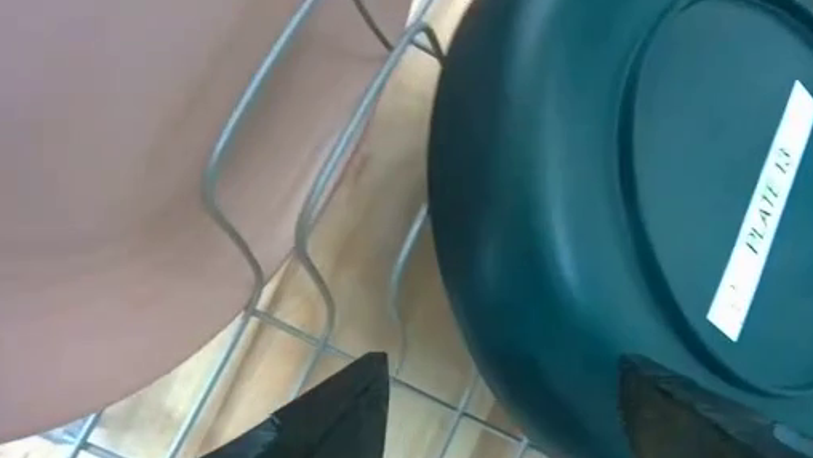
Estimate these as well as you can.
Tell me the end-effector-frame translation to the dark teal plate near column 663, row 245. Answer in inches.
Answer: 1.6 in to the right, 0.8 in up and 1.0 in forward
